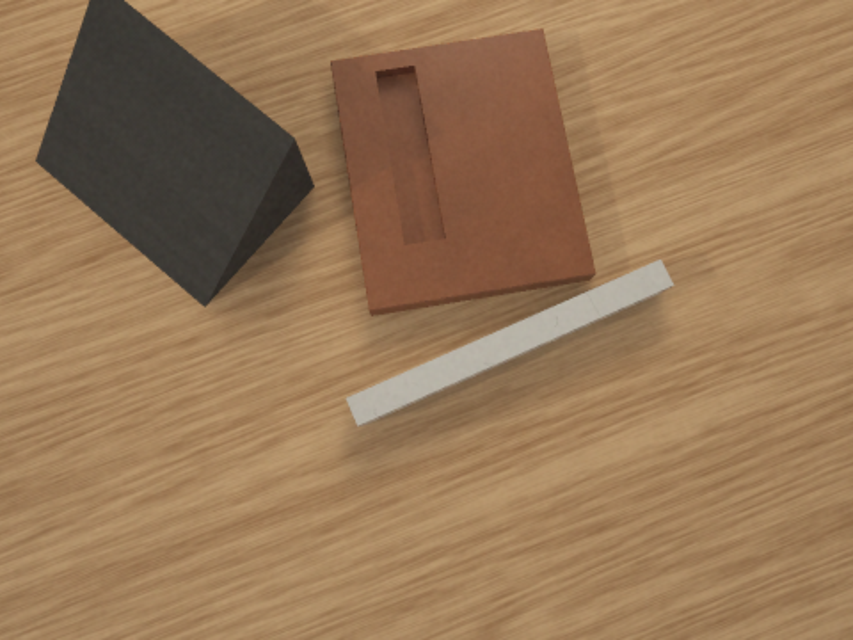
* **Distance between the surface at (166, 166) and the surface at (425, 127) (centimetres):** 10.8
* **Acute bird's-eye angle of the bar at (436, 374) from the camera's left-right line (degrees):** 24
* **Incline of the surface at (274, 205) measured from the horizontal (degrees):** 90
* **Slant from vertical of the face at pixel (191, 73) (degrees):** 55
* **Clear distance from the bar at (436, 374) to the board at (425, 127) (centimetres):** 0.5
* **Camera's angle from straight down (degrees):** 10
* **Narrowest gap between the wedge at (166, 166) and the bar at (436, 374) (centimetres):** 7.3
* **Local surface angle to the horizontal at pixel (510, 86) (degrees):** 0
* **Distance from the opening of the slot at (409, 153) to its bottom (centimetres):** 0.6
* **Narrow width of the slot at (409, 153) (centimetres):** 1.7
